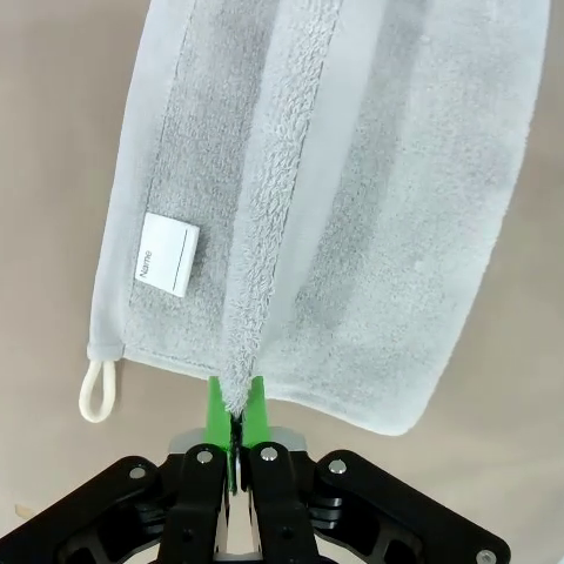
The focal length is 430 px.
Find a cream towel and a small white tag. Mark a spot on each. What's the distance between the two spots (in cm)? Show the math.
Cream towel: pixel (356, 235), depth ≈ 17.7 cm
Small white tag: pixel (172, 254), depth ≈ 18.2 cm
Difference across the image ≈ 7.9 cm
Depth difference = 18.2 − 17.7 = 0.5 cm
Straight-line distance = √(difference across the image² + depth difference²) = √(7.9² + 0.5²) = 7.9 cm
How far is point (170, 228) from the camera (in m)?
0.179
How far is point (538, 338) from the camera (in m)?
0.192
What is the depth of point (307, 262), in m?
0.180
